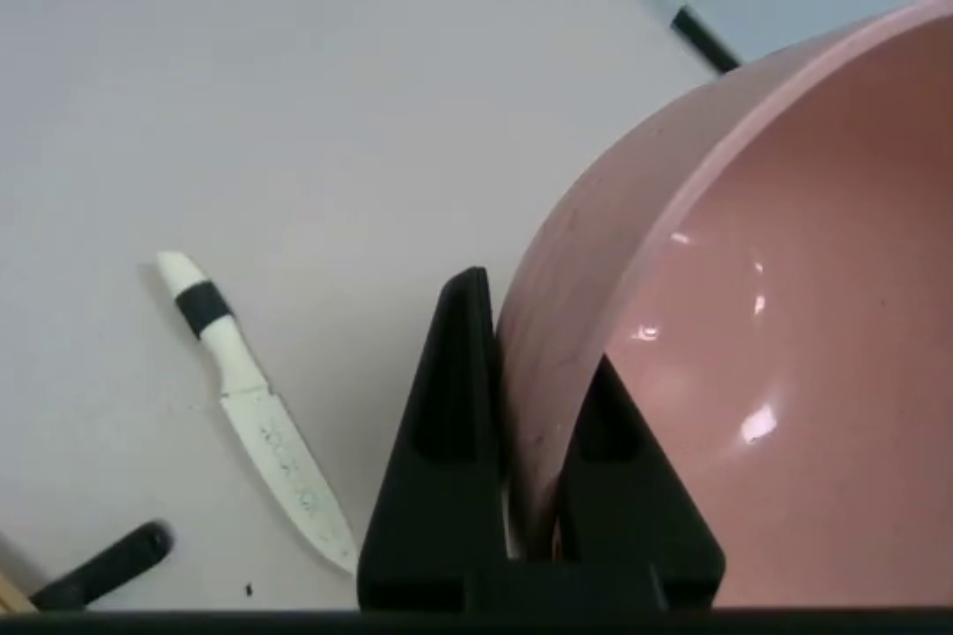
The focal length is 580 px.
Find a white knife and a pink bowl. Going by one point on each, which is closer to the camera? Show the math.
White knife: at (251, 404), depth ≈ 31.2 cm
Pink bowl: at (780, 249), depth ≈ 14.5 cm
Depths: 14.5 < 31.2
Closer to the camera: pink bowl
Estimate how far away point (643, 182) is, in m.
0.08
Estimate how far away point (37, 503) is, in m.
0.27
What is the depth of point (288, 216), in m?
0.39
